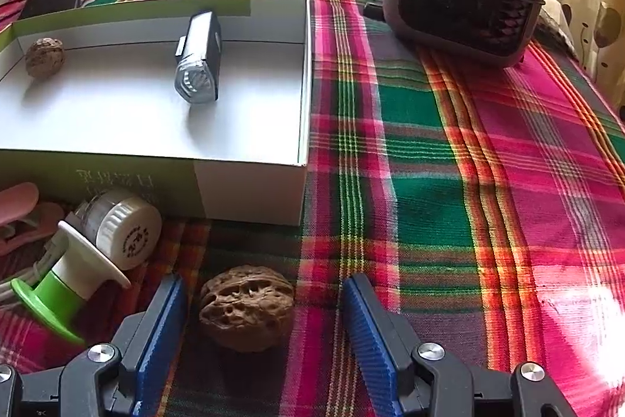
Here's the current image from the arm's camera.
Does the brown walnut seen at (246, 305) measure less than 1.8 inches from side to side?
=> yep
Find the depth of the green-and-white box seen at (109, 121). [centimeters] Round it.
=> 19 centimeters
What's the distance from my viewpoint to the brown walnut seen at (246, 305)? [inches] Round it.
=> 4 inches
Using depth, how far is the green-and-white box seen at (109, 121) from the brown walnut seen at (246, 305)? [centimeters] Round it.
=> 14 centimeters
